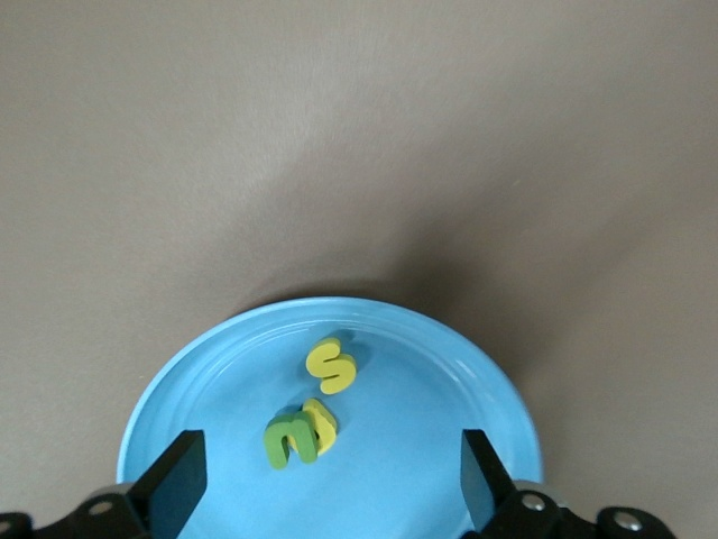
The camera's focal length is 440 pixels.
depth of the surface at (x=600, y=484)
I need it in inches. It's 9 in away.
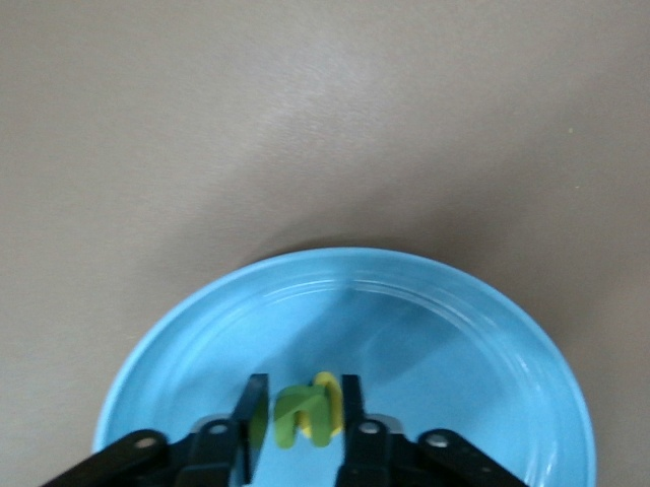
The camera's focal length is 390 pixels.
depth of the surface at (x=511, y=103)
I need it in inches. It's 6 in away.
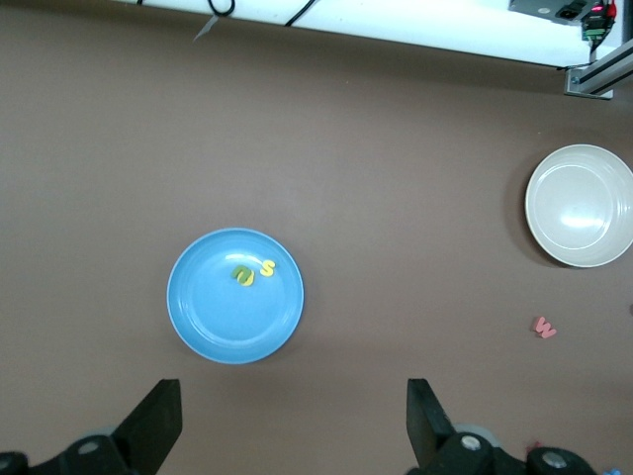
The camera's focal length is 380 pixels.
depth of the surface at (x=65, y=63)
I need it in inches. It's 23 in away.
